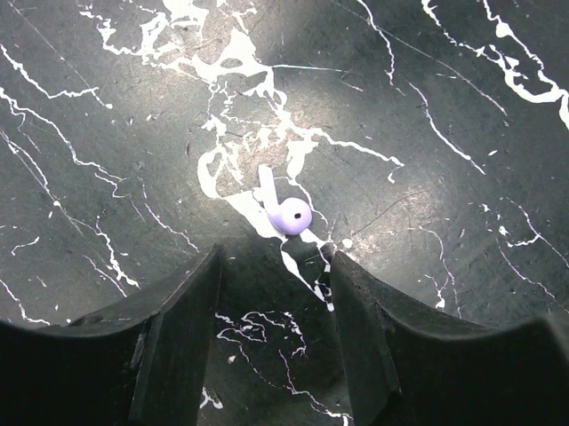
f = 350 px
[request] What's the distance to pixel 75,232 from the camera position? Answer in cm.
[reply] 14.9cm or so.
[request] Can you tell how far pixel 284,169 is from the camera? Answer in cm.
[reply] It's 15.4cm away.
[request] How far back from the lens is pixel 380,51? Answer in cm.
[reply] I'd estimate 15.6cm.
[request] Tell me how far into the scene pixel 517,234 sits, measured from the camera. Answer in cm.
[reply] It's about 15.9cm away.
